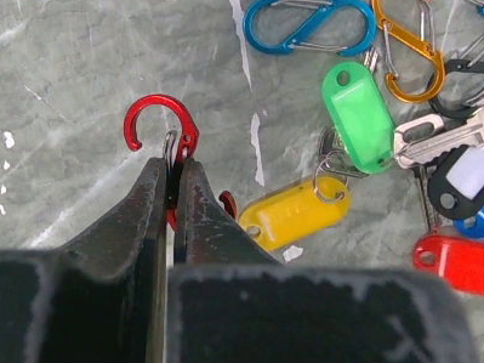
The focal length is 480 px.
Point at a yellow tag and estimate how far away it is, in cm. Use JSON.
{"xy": [290, 213], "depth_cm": 19.9}
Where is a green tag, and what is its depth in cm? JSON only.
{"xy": [352, 97], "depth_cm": 18.9}
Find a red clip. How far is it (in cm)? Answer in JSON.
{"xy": [188, 142], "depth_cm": 15.0}
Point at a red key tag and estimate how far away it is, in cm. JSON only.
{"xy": [476, 267], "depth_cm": 19.7}
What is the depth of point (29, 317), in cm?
3.7
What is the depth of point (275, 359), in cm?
3.5
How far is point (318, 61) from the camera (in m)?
0.191
